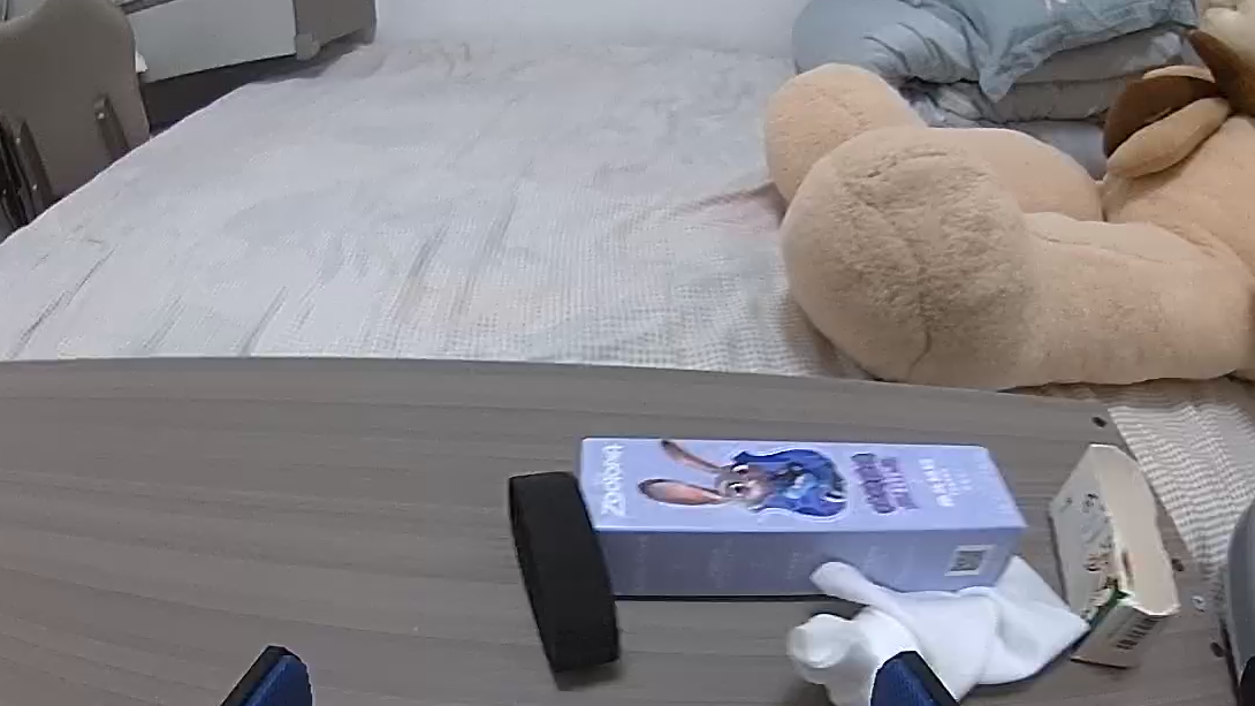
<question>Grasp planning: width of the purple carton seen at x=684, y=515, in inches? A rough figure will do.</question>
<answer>2 in</answer>
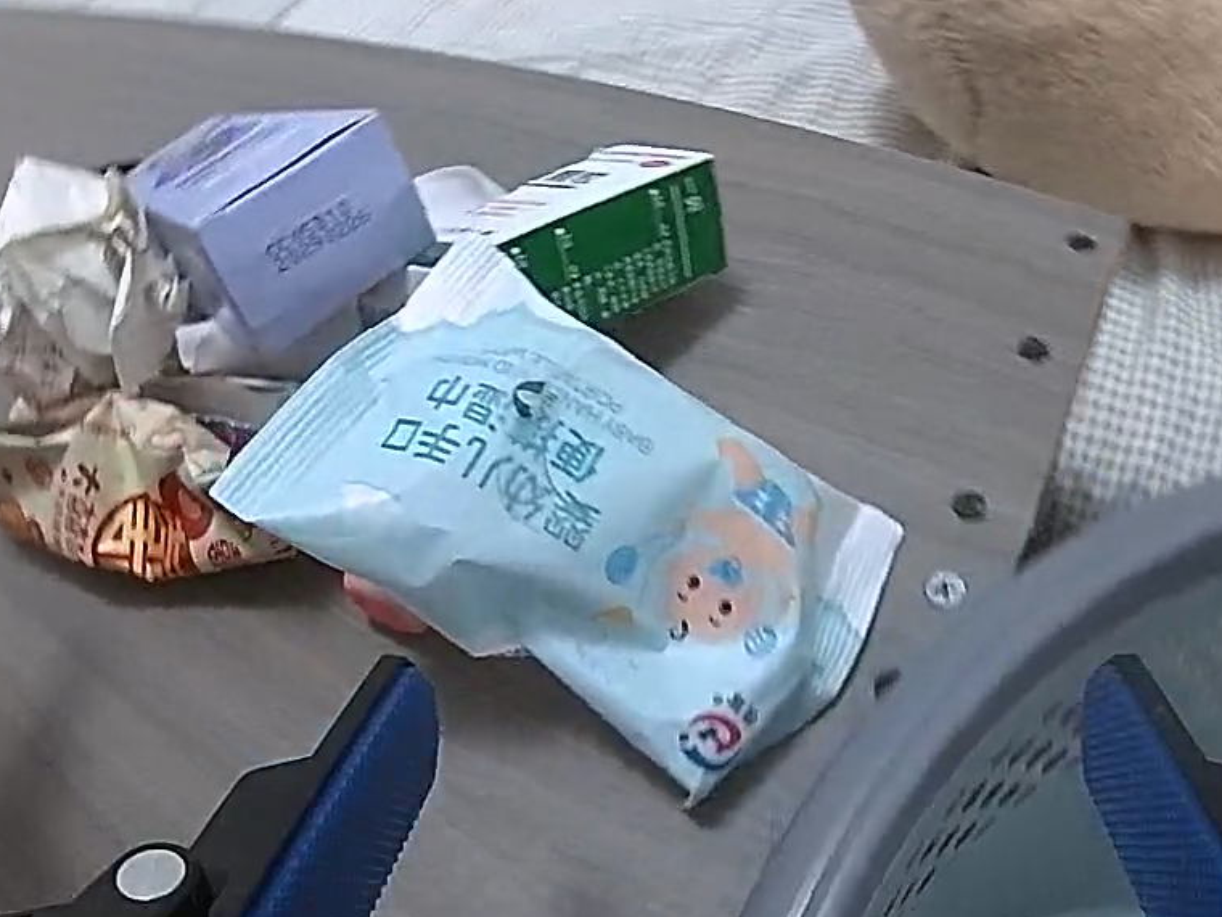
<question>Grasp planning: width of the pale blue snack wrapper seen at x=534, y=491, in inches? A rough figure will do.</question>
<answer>2 in</answer>
